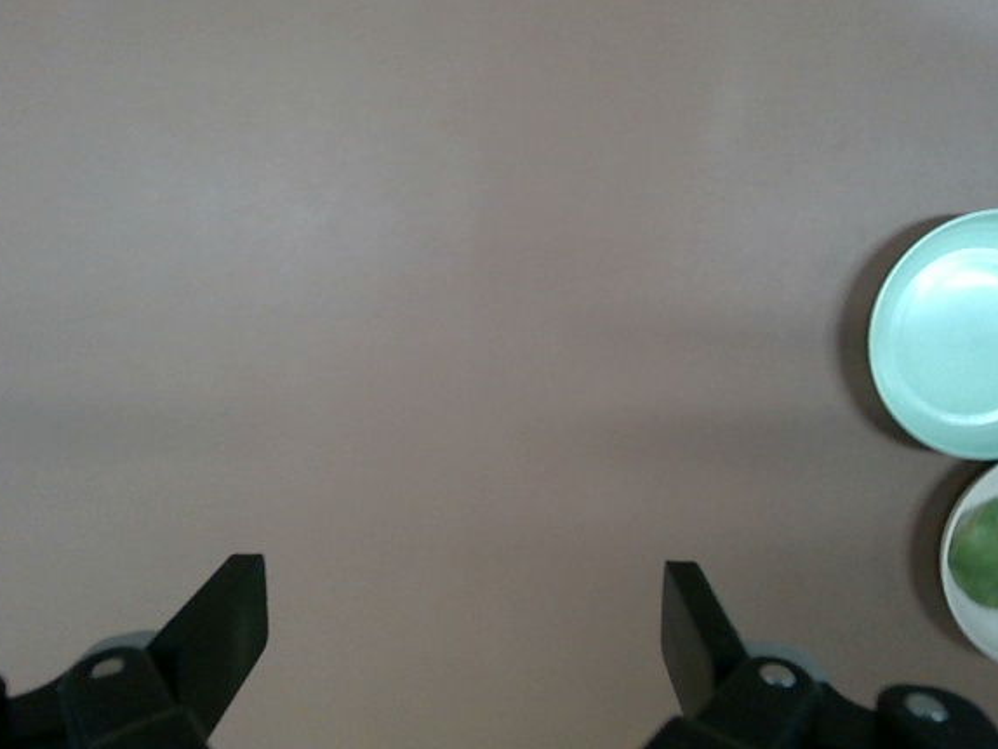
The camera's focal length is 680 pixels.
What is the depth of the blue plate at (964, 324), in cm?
54.4
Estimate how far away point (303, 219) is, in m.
0.542
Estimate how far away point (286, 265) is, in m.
0.546
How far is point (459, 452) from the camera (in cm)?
56.2
